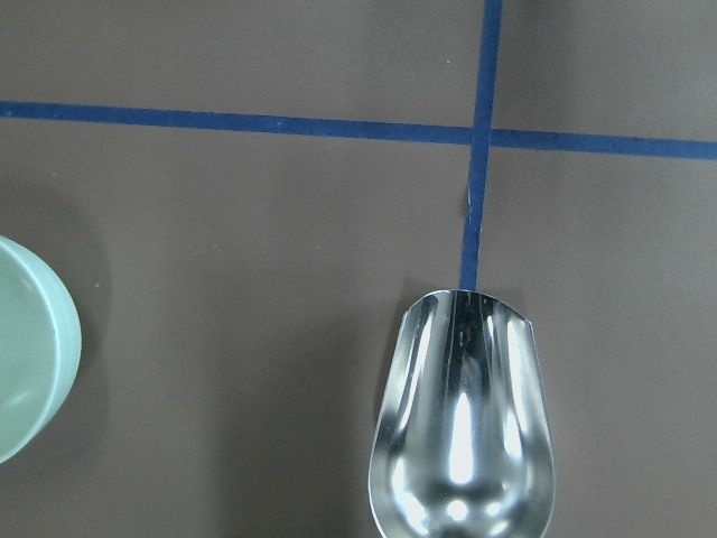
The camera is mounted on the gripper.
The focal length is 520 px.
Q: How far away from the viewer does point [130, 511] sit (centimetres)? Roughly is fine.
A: 32 centimeters from the camera.
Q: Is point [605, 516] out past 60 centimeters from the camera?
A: no
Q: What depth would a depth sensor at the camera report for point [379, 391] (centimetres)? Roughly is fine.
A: Depth: 31 centimeters.
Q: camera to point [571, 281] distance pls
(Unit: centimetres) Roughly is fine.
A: Its depth is about 30 centimeters.
